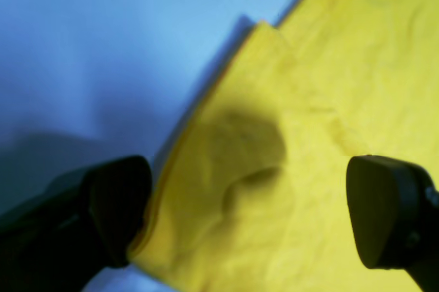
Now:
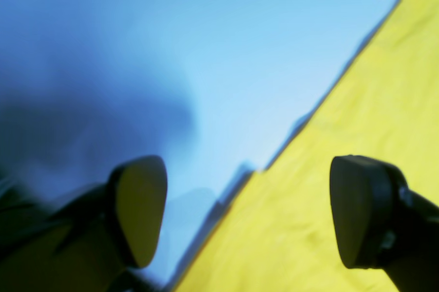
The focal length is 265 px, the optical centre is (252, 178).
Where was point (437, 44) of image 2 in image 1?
out of view
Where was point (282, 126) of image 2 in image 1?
out of view
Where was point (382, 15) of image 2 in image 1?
out of view
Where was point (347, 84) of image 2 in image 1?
out of view
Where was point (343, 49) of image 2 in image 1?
out of view
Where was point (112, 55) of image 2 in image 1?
out of view
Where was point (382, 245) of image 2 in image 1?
on the gripper
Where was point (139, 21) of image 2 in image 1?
out of view
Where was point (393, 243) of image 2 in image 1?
on the gripper
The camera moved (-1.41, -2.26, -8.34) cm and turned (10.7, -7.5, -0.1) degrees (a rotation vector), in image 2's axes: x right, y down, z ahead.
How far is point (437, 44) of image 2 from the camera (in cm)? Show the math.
Same point in image 1: out of view, so can't triangulate
Depth by eye ≈ 25.8 cm
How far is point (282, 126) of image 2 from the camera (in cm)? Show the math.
Same point in image 1: out of view, so can't triangulate
Depth by eye ≈ 21.5 cm
